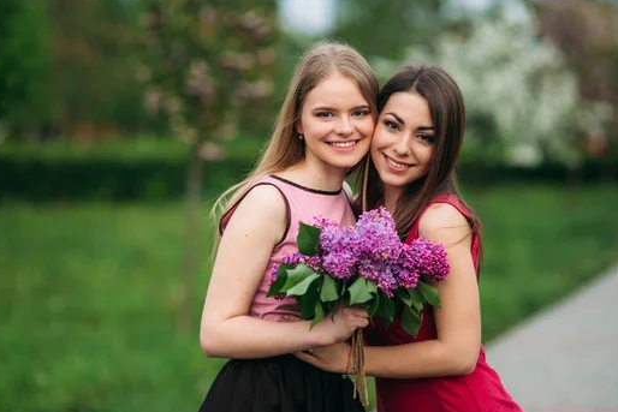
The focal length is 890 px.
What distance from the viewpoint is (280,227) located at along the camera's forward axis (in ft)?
8.39

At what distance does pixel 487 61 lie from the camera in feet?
50.6

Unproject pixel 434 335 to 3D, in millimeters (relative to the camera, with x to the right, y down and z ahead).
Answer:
(381, 394, 2681)

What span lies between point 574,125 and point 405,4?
34.2m

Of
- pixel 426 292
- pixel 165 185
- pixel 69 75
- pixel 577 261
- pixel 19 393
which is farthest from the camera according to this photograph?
pixel 69 75

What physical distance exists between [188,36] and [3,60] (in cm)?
1162

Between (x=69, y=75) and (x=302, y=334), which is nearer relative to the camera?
(x=302, y=334)

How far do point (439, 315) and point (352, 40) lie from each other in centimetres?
4472

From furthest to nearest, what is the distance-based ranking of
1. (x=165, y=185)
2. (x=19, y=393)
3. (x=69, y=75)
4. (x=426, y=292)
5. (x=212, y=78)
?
(x=69, y=75), (x=165, y=185), (x=212, y=78), (x=19, y=393), (x=426, y=292)

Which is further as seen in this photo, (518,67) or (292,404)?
(518,67)

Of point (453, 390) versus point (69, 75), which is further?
point (69, 75)

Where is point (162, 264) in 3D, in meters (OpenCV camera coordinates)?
(-2.13, 0.86, 13.00)

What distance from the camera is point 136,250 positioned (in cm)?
1444

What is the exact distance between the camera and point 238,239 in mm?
2517

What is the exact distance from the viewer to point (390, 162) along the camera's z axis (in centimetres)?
278

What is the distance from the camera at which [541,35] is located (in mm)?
21014

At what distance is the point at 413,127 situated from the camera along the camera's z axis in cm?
274

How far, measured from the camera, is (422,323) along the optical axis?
2667 millimetres

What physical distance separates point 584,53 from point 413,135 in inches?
795

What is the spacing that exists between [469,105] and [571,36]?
8.46 m

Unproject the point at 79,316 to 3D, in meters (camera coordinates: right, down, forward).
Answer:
(-2.44, 1.18, 9.50)

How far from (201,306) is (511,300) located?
11.1ft

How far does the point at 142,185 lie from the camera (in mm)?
25378
